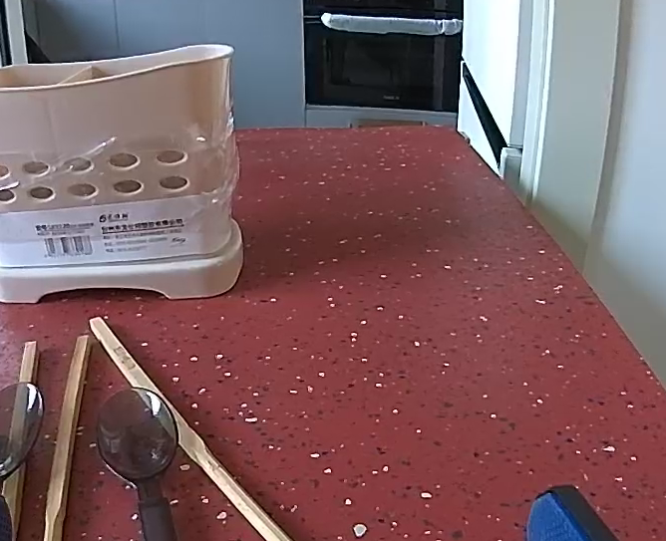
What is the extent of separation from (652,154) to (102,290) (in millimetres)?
496

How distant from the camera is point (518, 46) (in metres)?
0.657

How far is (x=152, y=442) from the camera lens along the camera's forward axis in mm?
223

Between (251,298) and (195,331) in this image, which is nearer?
(195,331)

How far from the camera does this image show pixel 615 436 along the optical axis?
0.236 meters

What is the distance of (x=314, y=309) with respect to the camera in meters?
0.328

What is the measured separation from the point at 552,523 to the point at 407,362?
186mm

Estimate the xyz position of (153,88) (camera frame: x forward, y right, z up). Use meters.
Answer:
(0.280, -0.085, 0.090)

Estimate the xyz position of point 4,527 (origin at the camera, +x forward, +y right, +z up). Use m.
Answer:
(0.091, -0.058, -0.046)

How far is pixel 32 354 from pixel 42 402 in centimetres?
3.7

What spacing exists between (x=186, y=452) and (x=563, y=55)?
48.0 cm

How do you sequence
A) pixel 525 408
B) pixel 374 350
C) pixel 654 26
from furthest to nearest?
pixel 654 26 > pixel 374 350 > pixel 525 408

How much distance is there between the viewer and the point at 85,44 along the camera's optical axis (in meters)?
2.035

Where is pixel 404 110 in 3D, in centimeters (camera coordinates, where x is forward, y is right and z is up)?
(204.3, 24.9, 54.7)

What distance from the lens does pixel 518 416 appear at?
9.86 inches

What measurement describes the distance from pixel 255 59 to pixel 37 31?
34.28 inches

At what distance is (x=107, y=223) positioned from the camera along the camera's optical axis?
31.2 centimetres

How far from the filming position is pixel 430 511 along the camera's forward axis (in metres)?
0.204

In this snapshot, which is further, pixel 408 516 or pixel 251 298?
pixel 251 298

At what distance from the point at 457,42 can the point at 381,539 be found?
77.12 inches

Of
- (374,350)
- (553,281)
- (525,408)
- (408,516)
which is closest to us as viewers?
(408,516)

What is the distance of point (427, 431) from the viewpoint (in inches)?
9.52
